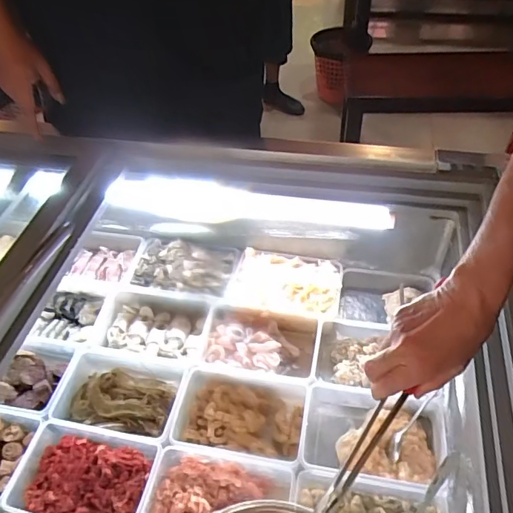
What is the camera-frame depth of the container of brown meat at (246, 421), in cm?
68.3
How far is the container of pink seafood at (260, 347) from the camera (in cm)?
77.6
